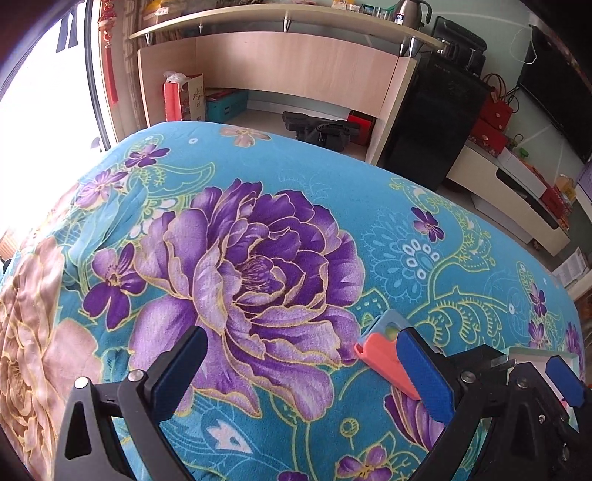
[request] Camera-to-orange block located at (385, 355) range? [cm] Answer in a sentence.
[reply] It's roughly 12.9 cm from the lens.
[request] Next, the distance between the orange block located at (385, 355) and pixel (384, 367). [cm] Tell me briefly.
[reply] Best guess: 0.9 cm.
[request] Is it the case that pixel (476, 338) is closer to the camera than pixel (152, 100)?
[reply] yes
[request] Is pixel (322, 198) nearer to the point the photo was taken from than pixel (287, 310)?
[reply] no
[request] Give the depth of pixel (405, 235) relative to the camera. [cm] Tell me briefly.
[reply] Close to 21.0 cm.
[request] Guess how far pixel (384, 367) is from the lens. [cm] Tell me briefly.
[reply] Approximately 12.9 cm.
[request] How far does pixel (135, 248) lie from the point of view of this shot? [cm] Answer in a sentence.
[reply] Its depth is about 15.9 cm.
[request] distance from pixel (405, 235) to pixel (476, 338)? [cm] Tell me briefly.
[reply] Close to 13.0 cm.
